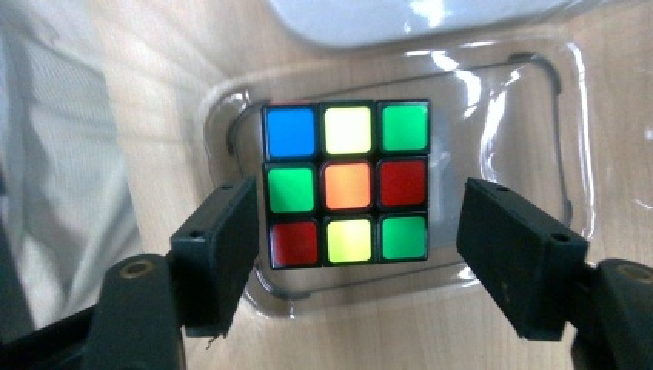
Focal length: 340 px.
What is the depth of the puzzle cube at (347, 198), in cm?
9.2
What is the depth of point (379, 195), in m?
0.091
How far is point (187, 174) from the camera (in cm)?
16.8
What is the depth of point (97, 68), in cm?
16.4
